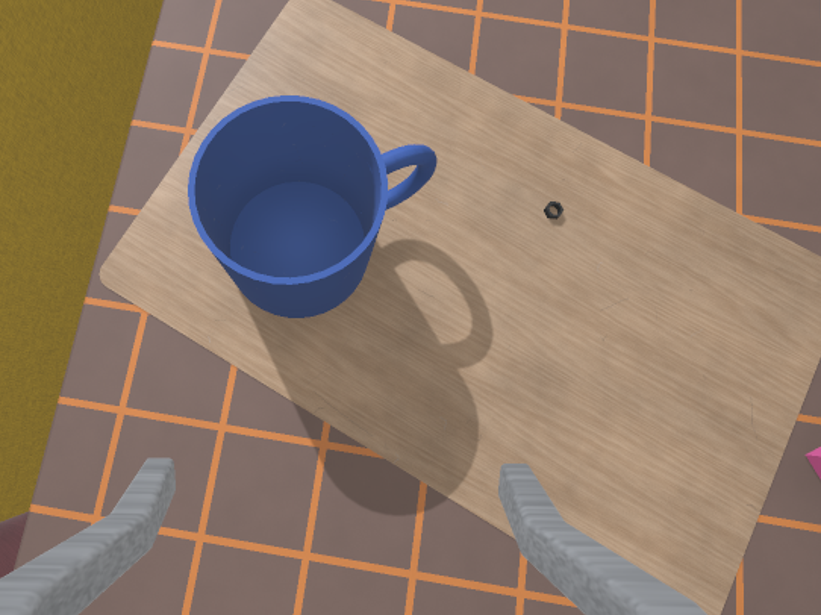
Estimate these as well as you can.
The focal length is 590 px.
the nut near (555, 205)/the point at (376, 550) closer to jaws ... The point at (376, 550).
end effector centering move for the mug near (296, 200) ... 3 cm left, then 2 cm up.
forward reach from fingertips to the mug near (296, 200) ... 24 cm.
